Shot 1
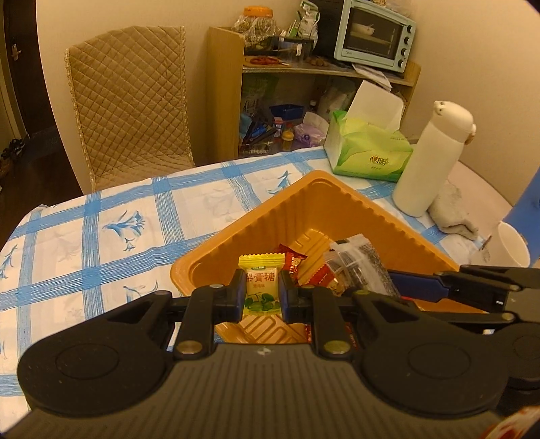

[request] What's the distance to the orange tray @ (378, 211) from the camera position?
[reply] Approximately 26.7 cm
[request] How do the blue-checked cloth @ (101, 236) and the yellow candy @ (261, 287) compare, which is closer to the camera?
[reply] The yellow candy
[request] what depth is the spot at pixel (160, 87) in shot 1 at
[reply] Approximately 77.3 cm
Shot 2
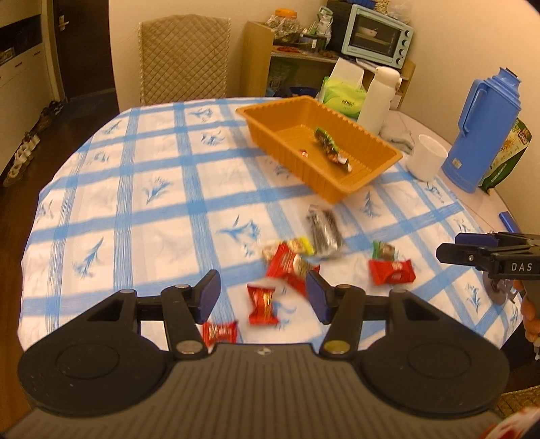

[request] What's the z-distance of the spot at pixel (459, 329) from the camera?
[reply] Approximately 5.4 cm
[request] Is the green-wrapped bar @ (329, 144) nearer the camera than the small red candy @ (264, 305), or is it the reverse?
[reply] The small red candy
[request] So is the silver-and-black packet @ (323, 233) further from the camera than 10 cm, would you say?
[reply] Yes
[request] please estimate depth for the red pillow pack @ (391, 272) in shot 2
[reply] Approximately 30.3 cm
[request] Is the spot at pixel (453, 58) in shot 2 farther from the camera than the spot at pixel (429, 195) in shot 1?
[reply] Yes
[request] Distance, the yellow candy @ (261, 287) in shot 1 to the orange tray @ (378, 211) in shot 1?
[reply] Approximately 18.5 cm
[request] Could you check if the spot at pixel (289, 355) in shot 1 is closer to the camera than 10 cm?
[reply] Yes
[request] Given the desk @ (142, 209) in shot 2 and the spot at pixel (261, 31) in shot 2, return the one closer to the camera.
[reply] The desk @ (142, 209) in shot 2
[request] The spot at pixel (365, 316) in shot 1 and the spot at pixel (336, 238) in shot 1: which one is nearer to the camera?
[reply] The spot at pixel (365, 316) in shot 1
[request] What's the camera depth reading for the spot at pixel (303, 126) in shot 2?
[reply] Approximately 58.2 cm
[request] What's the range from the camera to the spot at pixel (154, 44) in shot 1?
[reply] Approximately 66.1 cm
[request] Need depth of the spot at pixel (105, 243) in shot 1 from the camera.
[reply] Approximately 27.3 cm
